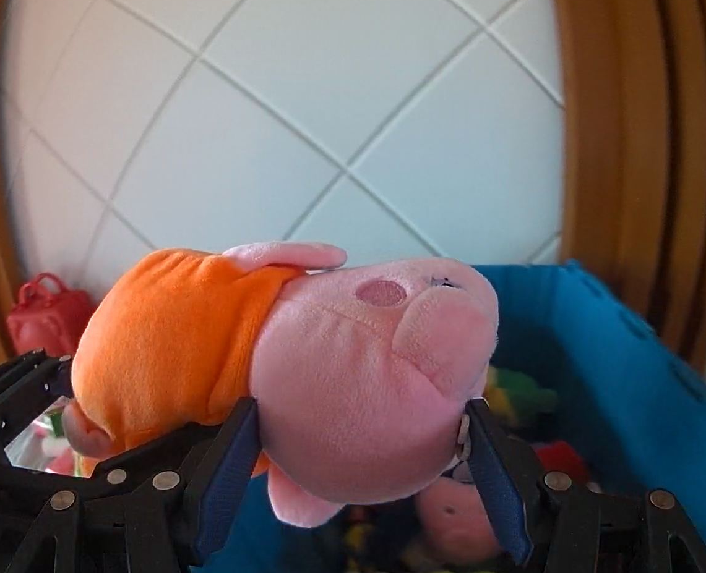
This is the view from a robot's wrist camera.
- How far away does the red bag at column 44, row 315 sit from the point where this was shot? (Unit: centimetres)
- 73.2 cm
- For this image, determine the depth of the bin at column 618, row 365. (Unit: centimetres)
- 35.8 cm
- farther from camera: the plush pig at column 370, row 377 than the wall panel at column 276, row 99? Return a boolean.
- false
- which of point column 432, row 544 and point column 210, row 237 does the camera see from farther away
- point column 210, row 237
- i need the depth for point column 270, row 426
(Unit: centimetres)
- 10.7 cm
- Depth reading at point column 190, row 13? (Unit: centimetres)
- 61.6 cm
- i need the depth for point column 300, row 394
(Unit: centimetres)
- 10.5 cm
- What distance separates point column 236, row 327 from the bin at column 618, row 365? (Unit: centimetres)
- 42.5 cm
